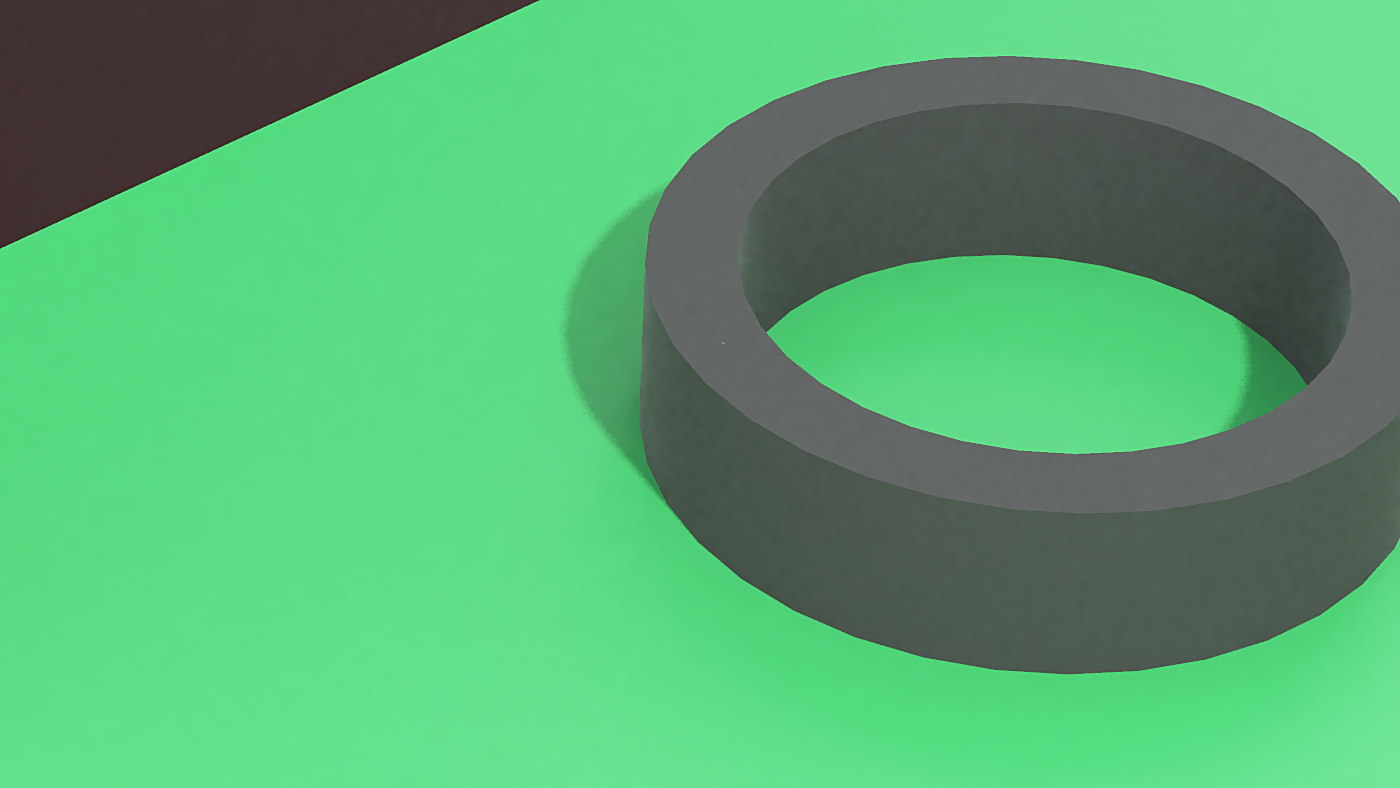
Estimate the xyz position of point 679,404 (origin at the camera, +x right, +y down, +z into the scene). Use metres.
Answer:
(-0.002, 0.001, 0.578)

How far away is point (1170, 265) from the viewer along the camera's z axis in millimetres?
629

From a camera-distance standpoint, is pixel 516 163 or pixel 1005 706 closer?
pixel 1005 706

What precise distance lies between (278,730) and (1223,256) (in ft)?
0.487

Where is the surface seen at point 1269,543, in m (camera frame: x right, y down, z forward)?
(0.067, 0.018, 0.562)

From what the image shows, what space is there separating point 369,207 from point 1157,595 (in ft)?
0.443

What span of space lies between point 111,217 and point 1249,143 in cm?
15.1

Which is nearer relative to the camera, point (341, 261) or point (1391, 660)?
point (1391, 660)

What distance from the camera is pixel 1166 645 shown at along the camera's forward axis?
565mm

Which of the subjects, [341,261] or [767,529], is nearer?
[767,529]

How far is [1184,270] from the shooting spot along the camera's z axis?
0.628 m

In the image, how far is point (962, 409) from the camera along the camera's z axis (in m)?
0.607

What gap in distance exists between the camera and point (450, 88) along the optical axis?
0.664m

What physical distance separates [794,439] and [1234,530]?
52mm

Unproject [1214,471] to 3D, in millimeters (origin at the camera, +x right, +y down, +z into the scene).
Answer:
(60, 9, 558)

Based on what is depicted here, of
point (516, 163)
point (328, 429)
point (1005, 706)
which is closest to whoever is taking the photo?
point (1005, 706)

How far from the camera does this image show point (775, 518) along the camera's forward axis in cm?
56.8

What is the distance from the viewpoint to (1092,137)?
2.045ft

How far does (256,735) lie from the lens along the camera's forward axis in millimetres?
550

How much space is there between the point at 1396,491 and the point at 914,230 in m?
0.083

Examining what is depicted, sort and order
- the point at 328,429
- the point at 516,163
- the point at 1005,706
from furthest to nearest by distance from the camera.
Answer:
the point at 516,163 → the point at 328,429 → the point at 1005,706

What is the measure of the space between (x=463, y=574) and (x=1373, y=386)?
0.367 ft

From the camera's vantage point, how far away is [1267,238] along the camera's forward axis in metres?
0.615
